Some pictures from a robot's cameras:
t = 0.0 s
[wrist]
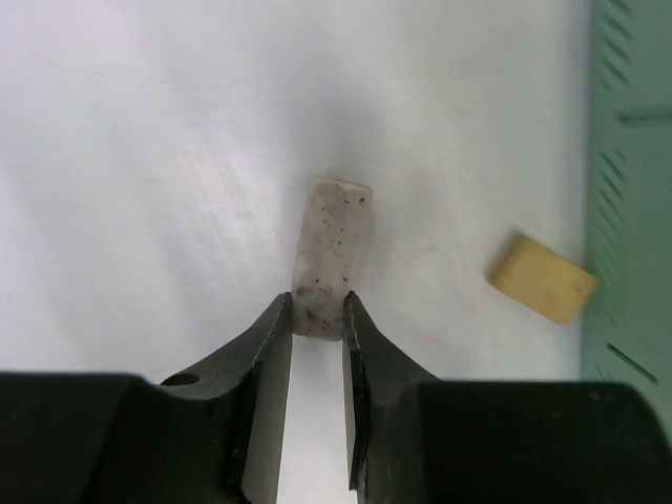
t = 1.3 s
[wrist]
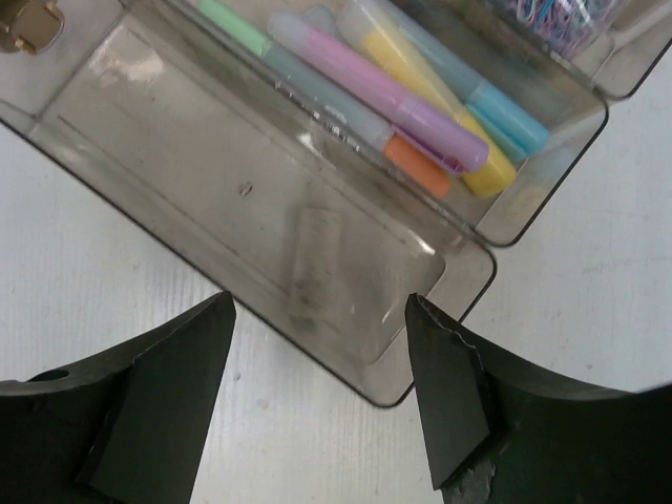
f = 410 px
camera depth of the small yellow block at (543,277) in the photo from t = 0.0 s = 14.9 centimetres.
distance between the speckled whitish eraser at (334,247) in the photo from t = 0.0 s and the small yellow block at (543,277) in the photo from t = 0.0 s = 7.8 centimetres.
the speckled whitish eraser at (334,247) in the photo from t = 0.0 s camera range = 13.8 centimetres.
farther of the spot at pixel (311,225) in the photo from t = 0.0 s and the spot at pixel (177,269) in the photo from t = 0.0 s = The spot at pixel (177,269) in the photo from t = 0.0 s.
